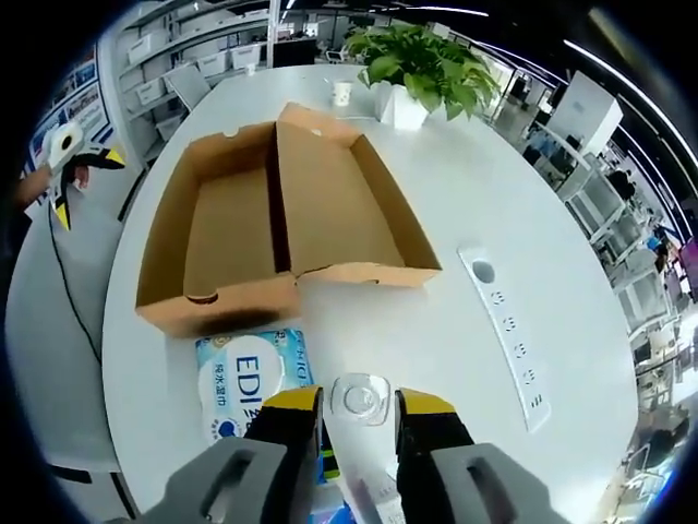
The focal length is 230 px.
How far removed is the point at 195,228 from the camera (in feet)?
0.885

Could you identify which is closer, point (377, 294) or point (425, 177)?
point (377, 294)

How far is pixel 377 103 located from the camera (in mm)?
473

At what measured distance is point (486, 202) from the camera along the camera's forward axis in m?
0.399

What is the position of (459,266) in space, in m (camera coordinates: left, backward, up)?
(-0.142, -0.306, 0.023)

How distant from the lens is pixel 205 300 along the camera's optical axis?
15.7cm

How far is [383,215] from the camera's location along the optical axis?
12.27 inches

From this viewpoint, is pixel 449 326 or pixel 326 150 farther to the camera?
pixel 326 150

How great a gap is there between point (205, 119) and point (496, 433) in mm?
992

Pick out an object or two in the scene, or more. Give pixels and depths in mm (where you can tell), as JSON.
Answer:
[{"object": "white desk", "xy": [514, 218], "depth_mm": 395}, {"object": "small clear bottle cap", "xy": [362, 395]}]

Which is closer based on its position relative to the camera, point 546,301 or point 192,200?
point 192,200

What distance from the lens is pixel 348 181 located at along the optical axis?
30.3 centimetres

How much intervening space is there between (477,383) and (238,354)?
0.255 metres

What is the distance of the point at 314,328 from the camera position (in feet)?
0.785

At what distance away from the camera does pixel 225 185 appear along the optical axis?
0.317 m

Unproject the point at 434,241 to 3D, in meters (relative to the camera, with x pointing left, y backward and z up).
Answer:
(-0.109, -0.321, 0.060)

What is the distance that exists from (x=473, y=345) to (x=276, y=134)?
387 millimetres

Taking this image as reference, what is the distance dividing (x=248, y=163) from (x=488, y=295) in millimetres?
439
